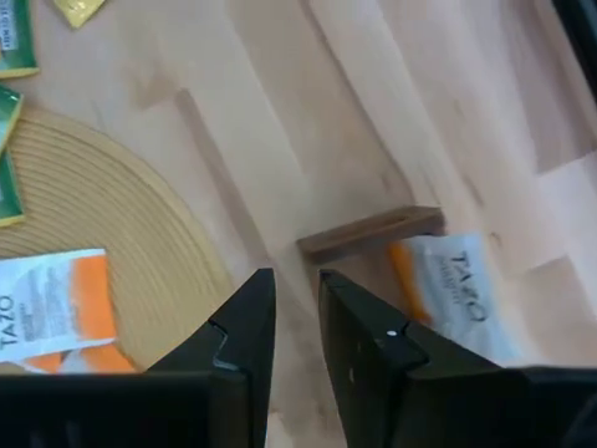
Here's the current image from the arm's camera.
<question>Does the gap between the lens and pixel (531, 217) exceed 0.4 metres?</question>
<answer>No.</answer>
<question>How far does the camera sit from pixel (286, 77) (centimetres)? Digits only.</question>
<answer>26.2</answer>
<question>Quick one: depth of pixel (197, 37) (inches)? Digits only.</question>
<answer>10.1</answer>
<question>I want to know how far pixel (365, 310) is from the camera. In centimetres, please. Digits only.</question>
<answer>8.2</answer>
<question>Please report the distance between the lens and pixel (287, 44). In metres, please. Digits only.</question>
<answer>0.260</answer>
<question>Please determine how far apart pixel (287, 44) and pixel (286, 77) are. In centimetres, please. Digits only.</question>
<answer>2.1</answer>
